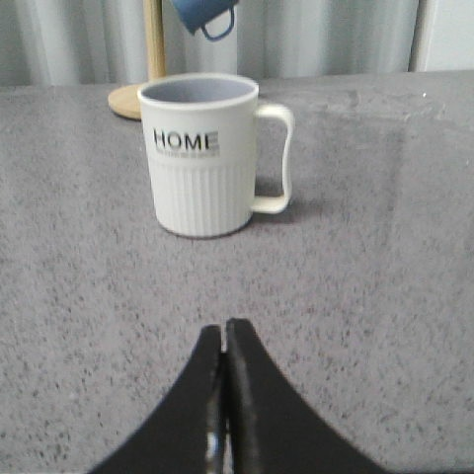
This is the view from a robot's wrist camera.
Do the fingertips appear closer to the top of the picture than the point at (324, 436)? yes
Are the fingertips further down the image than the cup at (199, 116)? yes
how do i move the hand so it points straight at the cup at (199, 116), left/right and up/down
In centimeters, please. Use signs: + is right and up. (-1.6, 2.8)
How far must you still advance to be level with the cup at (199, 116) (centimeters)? 21.3
